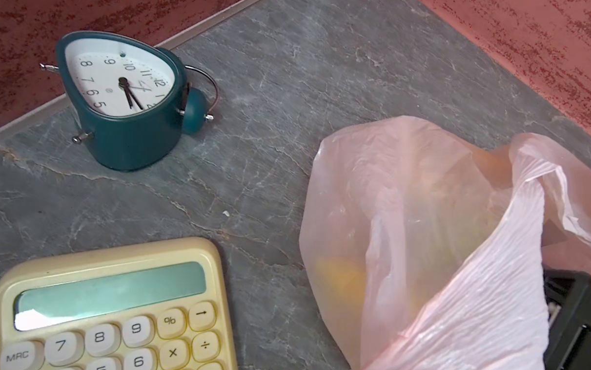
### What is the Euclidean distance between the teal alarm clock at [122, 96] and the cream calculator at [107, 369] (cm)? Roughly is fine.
Straight line: 18 cm.

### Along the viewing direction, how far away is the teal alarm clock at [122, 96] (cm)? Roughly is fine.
28 cm or so.

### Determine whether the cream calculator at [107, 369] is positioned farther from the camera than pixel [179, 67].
no

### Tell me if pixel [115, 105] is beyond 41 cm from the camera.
no

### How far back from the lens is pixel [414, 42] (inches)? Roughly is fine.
The camera is 19 in from pixel [414, 42].

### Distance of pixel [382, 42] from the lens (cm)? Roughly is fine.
Its depth is about 47 cm.

